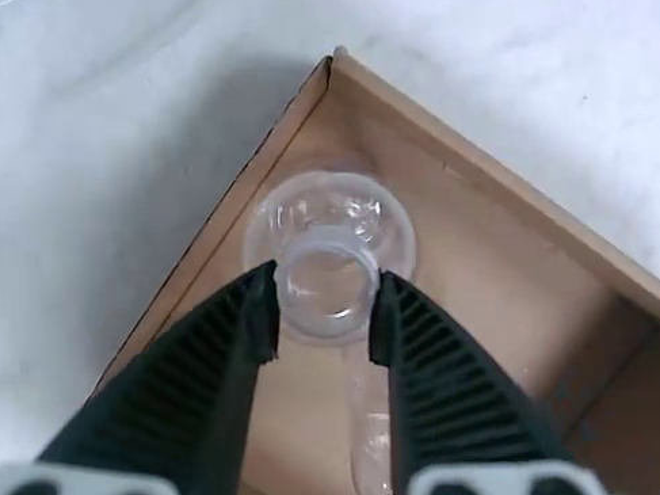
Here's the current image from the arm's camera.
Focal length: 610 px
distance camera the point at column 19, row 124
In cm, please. 22.0 centimetres.
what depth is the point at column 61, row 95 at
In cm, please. 21.8 centimetres.
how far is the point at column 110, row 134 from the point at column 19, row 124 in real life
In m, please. 0.033 metres.
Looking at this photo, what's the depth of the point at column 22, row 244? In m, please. 0.228 metres.
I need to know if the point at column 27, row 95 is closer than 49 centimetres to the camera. Yes.
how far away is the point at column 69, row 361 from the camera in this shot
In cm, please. 23.4 centimetres.
